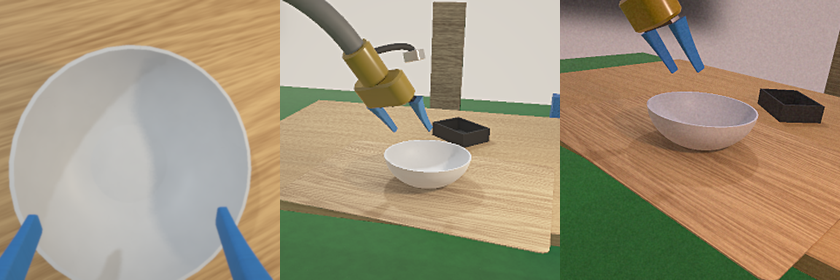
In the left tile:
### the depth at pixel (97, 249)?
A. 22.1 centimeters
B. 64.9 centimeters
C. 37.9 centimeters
A

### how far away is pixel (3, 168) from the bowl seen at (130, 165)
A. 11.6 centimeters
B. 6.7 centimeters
A

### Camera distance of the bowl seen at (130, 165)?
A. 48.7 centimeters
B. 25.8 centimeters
B

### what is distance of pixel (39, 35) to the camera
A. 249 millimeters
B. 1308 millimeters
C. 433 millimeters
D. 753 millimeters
A

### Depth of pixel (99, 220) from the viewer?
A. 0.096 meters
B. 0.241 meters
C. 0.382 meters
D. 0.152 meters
B

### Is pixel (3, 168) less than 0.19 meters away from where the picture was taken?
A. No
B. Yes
A

